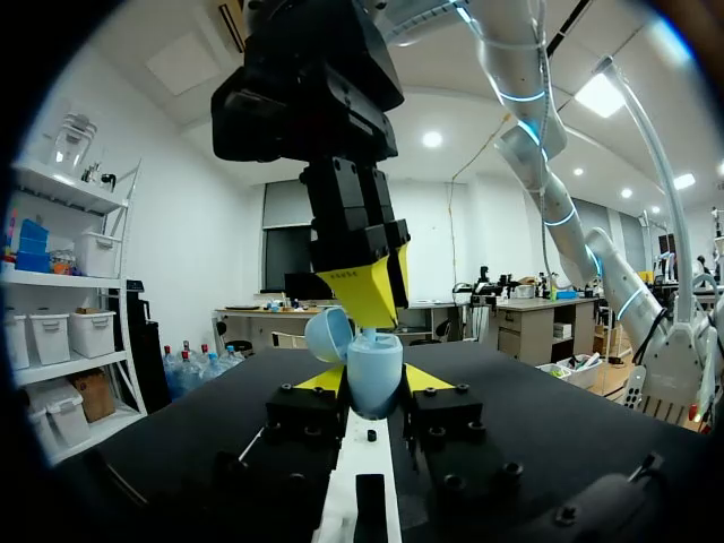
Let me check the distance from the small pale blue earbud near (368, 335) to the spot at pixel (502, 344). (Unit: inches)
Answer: Close to 81.0 in.
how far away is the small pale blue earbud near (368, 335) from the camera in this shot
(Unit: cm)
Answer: Its depth is about 11.3 cm.
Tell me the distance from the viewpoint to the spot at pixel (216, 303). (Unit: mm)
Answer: Depth: 2312 mm.
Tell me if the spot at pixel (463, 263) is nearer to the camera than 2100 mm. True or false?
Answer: False
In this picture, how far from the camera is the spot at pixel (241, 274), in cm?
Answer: The spot at pixel (241, 274) sits about 291.2 cm away.
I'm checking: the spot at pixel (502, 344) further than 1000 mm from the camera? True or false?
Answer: True
